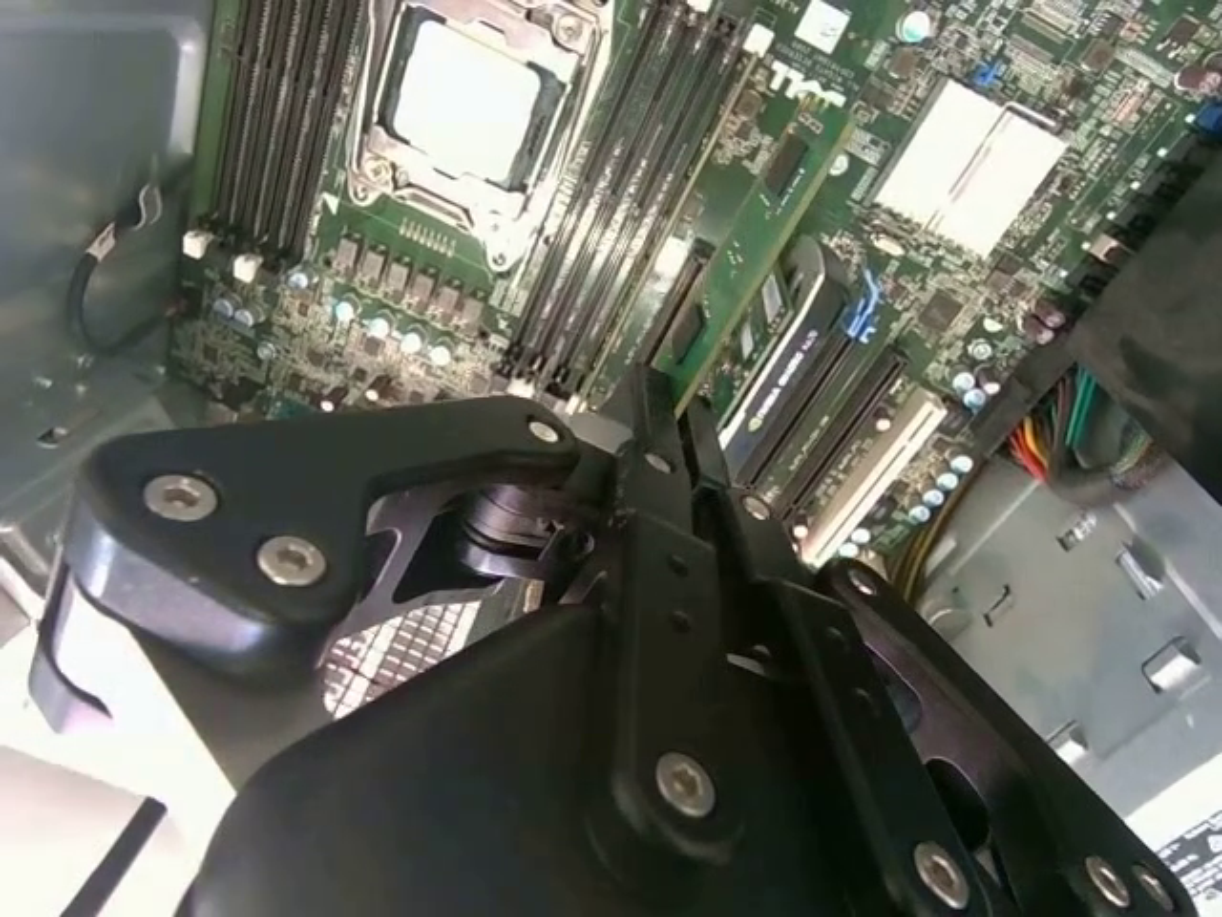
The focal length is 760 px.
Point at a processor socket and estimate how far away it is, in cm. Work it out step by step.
Position in the image: (478, 86)
Endpoints: (358, 108), (573, 142)
Apparent size = sqrt((573 - 358)**2 + (142 - 108)**2) = 218 px
True size ~ 7.6 cm
Depth = focal length * true size / apparent size = 760 * 7.6 / 218 = 26.5 cm
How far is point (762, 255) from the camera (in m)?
0.157
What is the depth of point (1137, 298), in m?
0.224
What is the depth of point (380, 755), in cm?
6.3
